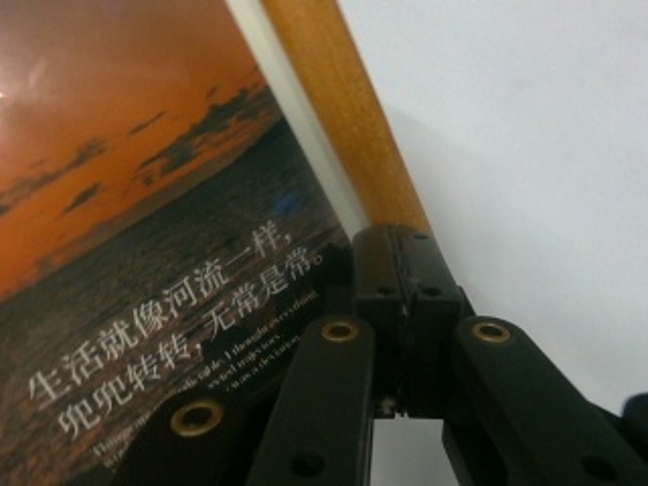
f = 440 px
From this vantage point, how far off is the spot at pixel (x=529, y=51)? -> The camera is 190 millimetres from the spot at pixel (x=529, y=51).
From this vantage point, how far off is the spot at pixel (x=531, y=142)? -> The camera is 167 millimetres from the spot at pixel (x=531, y=142).
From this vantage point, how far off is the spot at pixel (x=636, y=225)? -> The camera is 151 millimetres from the spot at pixel (x=636, y=225).
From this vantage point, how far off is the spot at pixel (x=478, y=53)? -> The camera is 189 millimetres from the spot at pixel (x=478, y=53).
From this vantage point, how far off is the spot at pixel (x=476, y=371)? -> The camera is 61 millimetres from the spot at pixel (x=476, y=371).
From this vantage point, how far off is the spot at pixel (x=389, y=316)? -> The camera is 76 millimetres from the spot at pixel (x=389, y=316).
